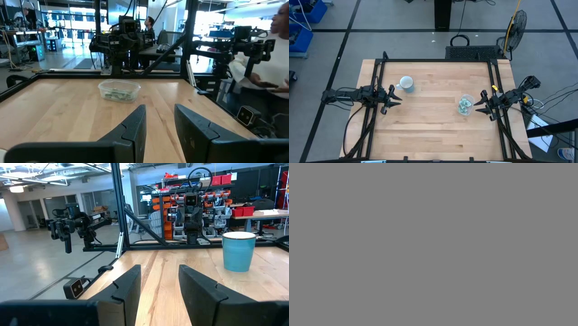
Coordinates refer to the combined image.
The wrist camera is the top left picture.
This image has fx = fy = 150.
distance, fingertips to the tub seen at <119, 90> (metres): 0.409
